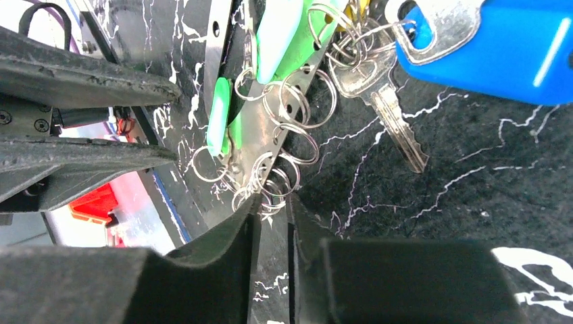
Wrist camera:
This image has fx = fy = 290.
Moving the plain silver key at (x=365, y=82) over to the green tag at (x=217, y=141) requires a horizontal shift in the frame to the left.
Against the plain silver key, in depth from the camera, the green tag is farther.
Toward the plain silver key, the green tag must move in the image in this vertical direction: up.
